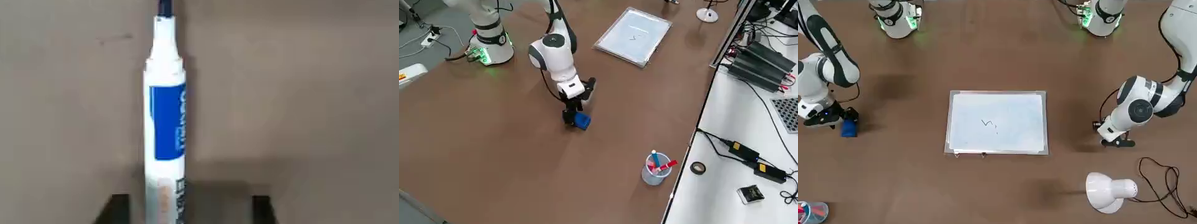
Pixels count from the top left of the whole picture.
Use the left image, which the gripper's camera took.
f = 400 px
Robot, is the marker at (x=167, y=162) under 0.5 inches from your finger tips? no
